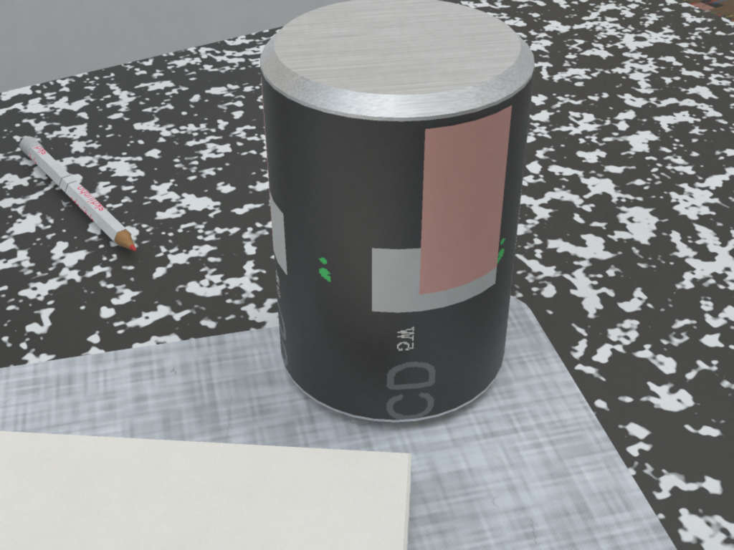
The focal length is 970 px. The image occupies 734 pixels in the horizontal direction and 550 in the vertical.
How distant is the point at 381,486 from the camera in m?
0.251

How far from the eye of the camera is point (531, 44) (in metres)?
0.540

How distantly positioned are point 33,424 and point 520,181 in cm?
16.5

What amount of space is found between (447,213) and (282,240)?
0.052 meters

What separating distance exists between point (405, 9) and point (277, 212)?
69mm

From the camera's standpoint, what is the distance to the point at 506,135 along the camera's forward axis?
0.817 ft

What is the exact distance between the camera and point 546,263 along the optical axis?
37.0cm

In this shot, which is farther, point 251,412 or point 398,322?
point 251,412

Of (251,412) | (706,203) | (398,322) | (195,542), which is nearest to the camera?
(195,542)

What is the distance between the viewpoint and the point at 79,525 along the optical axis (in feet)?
0.790

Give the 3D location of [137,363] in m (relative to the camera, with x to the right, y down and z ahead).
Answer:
(-0.076, 0.029, 0.321)

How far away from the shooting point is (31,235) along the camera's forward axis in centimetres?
38.6

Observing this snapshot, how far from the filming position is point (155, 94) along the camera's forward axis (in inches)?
19.32

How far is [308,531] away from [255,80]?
12.39 inches

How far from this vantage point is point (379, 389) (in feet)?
0.934

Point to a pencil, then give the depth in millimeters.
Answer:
(77,193), 398 millimeters

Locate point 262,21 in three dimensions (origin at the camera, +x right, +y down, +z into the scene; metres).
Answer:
(-0.083, -0.202, 0.769)

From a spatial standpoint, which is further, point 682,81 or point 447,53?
point 682,81
